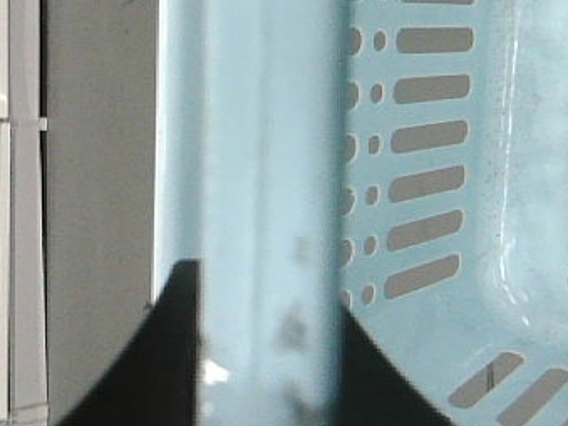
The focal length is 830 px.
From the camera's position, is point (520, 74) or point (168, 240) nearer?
point (168, 240)

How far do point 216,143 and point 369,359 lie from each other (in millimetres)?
30

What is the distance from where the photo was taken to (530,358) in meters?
0.317

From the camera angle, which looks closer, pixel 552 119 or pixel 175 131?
pixel 175 131

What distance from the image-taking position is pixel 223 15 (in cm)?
8.5

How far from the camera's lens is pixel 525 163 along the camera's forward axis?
31.5cm

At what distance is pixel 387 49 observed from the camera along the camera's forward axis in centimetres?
27.7

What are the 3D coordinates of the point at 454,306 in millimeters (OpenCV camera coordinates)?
(64, 34, 321)

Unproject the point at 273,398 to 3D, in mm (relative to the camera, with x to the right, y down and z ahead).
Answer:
(-1, 18, 84)

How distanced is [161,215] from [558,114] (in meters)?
0.156

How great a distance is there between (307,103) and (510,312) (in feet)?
0.862

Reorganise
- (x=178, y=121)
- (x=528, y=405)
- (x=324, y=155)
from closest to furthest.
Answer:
(x=324, y=155), (x=178, y=121), (x=528, y=405)

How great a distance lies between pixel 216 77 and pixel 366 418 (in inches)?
1.45

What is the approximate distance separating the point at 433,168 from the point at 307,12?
8.94 inches

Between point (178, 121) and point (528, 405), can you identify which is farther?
point (528, 405)

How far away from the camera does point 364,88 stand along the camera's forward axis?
0.279m

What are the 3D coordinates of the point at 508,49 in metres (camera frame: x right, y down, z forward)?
(0.083, -0.060, 0.306)

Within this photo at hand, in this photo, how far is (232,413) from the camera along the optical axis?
0.280 feet

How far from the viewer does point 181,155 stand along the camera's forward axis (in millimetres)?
226

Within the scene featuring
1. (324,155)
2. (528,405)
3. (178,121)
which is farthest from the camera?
(528,405)

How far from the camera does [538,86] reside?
30.5 centimetres

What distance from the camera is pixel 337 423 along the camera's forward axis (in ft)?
0.271

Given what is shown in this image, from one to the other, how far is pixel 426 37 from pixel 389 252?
0.076 m
